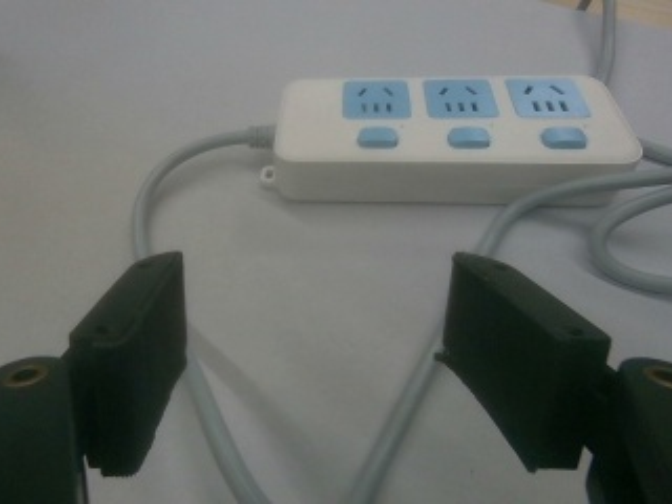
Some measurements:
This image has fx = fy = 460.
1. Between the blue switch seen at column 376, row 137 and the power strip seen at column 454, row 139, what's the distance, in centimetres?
3.5
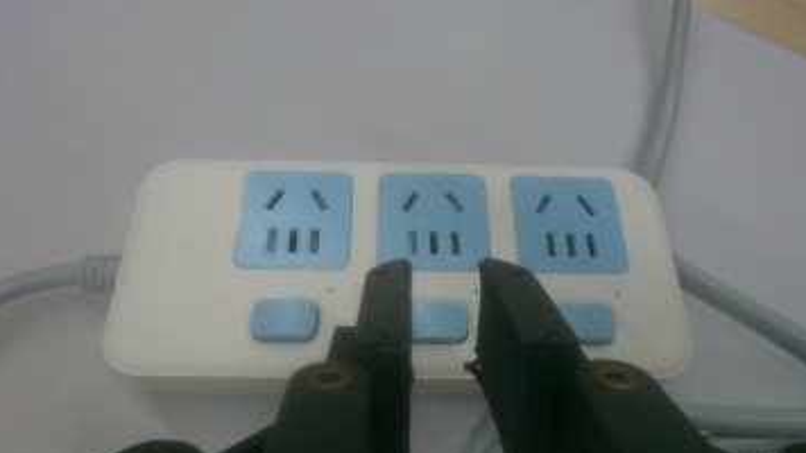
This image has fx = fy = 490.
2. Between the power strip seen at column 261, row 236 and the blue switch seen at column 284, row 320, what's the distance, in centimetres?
2.8
